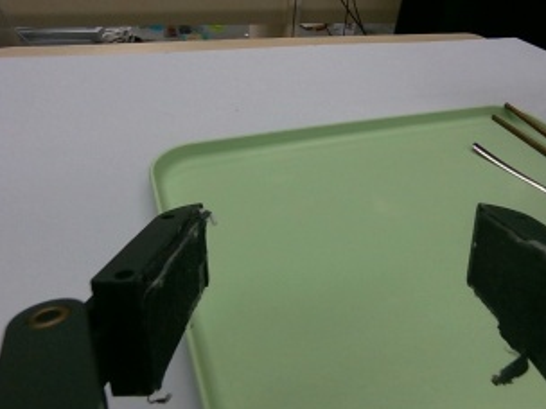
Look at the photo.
Input: How far is the spot at x=193, y=182 from me, looking through this camera in cm? No need to be exact. Answer in a sentence.
Output: The distance from the camera to the spot at x=193, y=182 comes out to 29 cm.
Input: How far is the spot at x=38, y=117 from me, looking through this camera in cm? No need to be exact. Answer in a sentence.
Output: The distance from the camera to the spot at x=38, y=117 comes out to 34 cm.
Input: How far is the spot at x=290, y=130 from me, looking through this camera in cm? No need to be exact. Answer in a sentence.
Output: The distance from the camera to the spot at x=290, y=130 comes out to 33 cm.
Input: How far is the spot at x=237, y=295 from me, looking through this camera in cm? No need to be exact. Answer in a sentence.
Output: The distance from the camera to the spot at x=237, y=295 comes out to 21 cm.
Input: How far is the spot at x=367, y=92 from me, looking through this camera in cm? No need to be exact. Answer in a sentence.
Output: The distance from the camera to the spot at x=367, y=92 comes out to 42 cm.
Input: How far is the spot at x=428, y=70 from me, looking through this camera in cm? No need to be exact. Answer in a sentence.
Output: The distance from the camera to the spot at x=428, y=70 comes out to 49 cm.
Input: Is the spot at x=460, y=379 out past 8.3 cm from the camera? Write 1 for yes and 0 for no.
Output: 1
